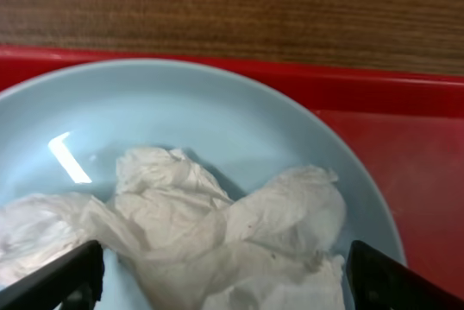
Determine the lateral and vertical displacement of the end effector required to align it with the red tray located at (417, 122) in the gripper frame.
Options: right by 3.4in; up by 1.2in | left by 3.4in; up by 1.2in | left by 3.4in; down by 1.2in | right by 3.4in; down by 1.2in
right by 3.4in; up by 1.2in

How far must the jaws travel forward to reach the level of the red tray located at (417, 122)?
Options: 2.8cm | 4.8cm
4.8cm

